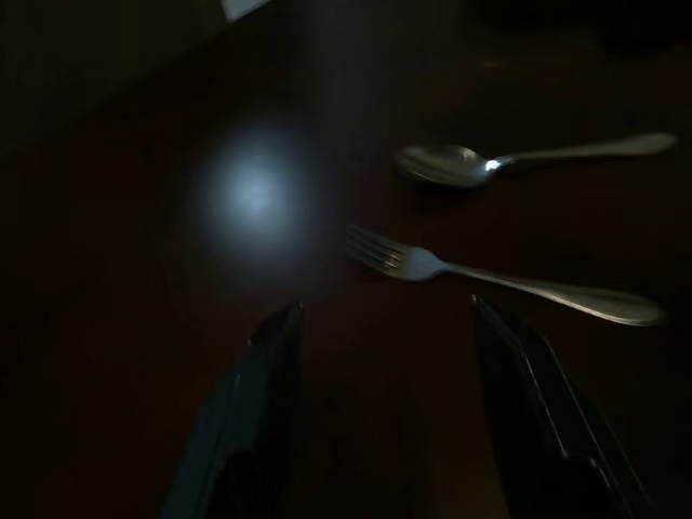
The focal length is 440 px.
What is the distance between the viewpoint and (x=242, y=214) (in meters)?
0.30

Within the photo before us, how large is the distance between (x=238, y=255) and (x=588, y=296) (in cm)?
19.9

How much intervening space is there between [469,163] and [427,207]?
0.126 feet

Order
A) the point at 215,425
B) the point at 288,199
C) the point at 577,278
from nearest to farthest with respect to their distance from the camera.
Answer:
the point at 215,425
the point at 577,278
the point at 288,199

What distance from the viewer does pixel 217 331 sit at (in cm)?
24.4

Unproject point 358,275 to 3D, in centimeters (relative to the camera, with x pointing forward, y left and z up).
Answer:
(25.3, -0.6, -1.0)

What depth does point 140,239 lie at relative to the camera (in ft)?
0.97

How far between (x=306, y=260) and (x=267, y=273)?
0.02m

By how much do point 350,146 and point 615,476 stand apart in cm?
28.8

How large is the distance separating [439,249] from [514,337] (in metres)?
0.17

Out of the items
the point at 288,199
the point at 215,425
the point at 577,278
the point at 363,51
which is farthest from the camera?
the point at 363,51

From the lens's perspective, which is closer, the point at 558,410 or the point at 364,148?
the point at 558,410

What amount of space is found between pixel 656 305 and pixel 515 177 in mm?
109

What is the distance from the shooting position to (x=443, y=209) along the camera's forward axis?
0.895 feet

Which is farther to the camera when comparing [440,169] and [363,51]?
[363,51]

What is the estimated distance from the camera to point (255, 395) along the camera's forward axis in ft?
0.24

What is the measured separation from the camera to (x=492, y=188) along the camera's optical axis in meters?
0.28

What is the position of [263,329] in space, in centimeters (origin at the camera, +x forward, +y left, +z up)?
(9.5, 1.8, -1.5)

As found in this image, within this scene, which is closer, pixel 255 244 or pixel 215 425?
pixel 215 425

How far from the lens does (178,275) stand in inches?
10.73

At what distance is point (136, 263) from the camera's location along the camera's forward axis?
28.3 centimetres

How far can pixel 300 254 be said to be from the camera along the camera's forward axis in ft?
0.88

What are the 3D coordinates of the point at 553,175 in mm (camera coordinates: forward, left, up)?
(277, -129, 52)
